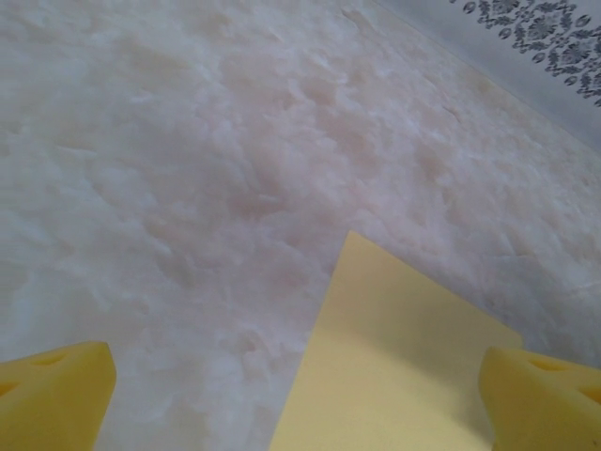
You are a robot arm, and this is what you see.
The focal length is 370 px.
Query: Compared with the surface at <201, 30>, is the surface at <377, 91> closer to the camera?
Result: No.
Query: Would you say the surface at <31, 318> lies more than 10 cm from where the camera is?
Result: Yes.
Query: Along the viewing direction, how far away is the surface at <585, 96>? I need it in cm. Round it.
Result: About 51 cm.
